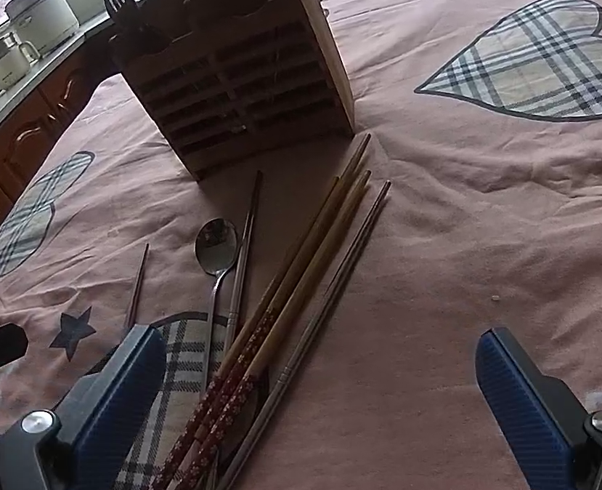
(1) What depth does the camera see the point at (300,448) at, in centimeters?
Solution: Roughly 17.9 cm from the viewpoint.
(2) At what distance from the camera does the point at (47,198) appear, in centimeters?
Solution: Estimated at 48.5 cm.
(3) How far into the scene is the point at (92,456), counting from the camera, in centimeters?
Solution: I'd estimate 7.4 cm.
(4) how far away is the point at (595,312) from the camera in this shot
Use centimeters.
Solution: Roughly 15.1 cm.
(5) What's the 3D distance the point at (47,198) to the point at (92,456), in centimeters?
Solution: It's about 50.2 cm.
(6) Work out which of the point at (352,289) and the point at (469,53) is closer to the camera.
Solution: The closer one is the point at (352,289).
